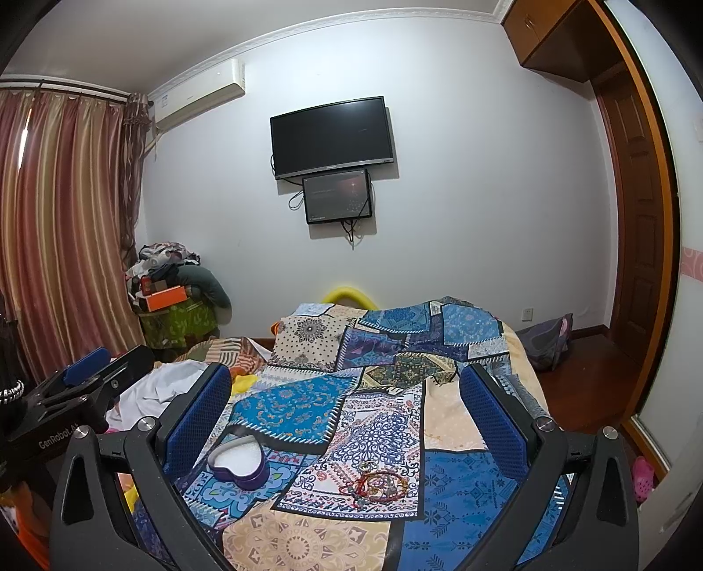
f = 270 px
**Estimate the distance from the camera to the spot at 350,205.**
1.52 metres

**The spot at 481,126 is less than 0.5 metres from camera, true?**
no

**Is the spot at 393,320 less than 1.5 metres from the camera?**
yes

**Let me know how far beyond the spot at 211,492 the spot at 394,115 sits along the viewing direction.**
1.10 metres

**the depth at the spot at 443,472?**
0.28 metres

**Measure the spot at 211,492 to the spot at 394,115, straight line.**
1.84 metres

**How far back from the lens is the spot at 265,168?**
1.62 metres

